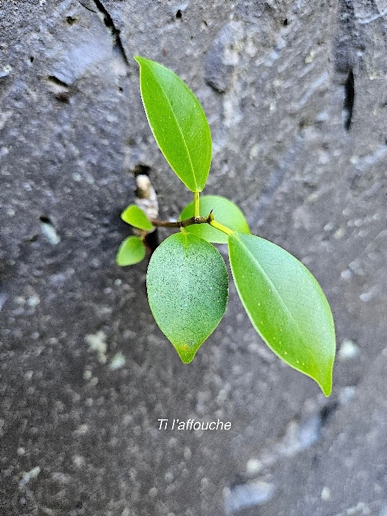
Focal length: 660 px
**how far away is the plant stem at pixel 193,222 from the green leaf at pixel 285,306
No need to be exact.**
46 mm

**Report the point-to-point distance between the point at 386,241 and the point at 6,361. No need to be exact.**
197 mm

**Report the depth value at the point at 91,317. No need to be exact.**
298 mm

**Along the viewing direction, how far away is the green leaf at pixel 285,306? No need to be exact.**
217 mm

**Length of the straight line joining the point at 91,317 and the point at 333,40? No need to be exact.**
167 mm

